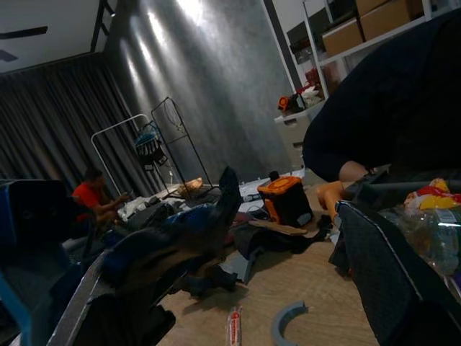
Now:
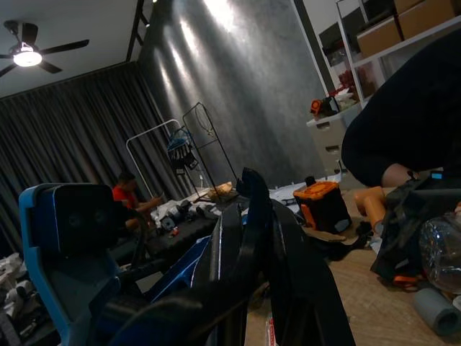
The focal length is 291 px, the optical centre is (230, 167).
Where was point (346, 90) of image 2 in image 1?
[312, 88]
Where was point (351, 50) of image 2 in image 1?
[317, 49]
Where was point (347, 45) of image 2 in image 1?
[313, 44]
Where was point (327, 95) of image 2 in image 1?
[294, 92]
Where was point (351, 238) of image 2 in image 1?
[312, 231]
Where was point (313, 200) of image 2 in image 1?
[276, 194]
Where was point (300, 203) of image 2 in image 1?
[264, 198]
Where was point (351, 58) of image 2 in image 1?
[317, 56]
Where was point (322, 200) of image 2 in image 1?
[284, 195]
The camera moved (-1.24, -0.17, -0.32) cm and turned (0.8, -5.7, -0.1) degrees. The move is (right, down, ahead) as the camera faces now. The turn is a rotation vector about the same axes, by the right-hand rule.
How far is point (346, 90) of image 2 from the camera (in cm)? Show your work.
Match in image 1: (312, 88)
Lens distortion: small
Corrected for the turn = (312, 88) rotated by (-0.8, 5.7, 0.1) degrees = (344, 90)
Disparity in x = 344 - 346 = -2 px, too small to triangulate
Estimated depth ~ 168.3 cm
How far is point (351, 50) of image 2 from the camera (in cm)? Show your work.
Match in image 1: (317, 49)
Lens distortion: small
Corrected for the turn = (317, 49) rotated by (-0.8, 5.7, 0.1) degrees = (349, 50)
Disparity in x = 349 - 351 = -2 px, too small to triangulate
Estimated depth ~ 153.4 cm
